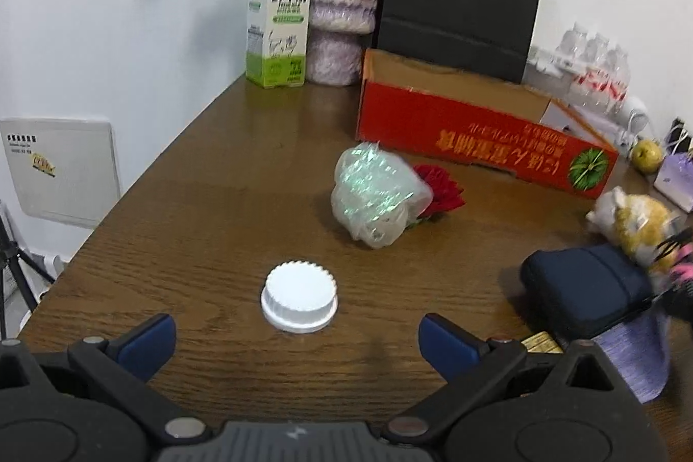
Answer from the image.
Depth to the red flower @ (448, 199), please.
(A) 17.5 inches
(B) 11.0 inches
B
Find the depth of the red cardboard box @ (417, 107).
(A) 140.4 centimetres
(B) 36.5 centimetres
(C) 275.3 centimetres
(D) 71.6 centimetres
B
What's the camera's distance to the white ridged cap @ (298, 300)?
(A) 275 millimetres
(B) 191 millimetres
B
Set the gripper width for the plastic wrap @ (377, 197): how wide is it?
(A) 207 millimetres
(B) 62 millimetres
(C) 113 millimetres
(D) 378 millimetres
B
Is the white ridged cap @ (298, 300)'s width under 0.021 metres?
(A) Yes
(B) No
B
